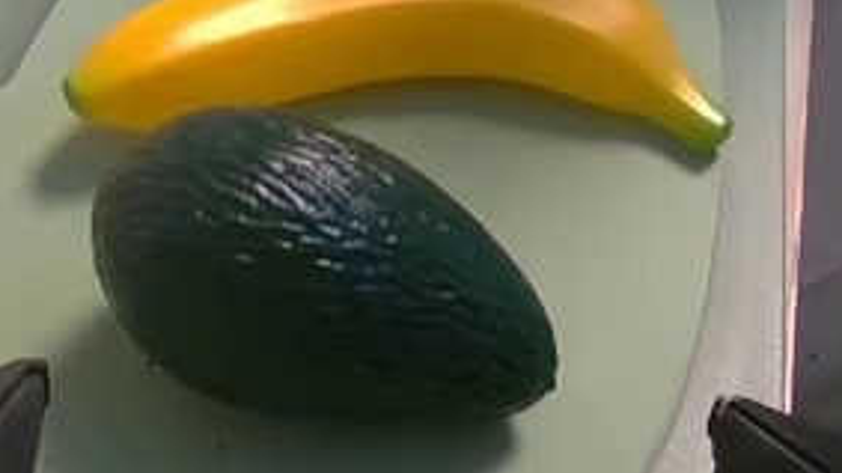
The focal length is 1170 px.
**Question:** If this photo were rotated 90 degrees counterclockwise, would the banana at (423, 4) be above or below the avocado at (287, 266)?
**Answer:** above

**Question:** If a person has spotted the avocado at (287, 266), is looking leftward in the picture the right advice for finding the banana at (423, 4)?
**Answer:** no

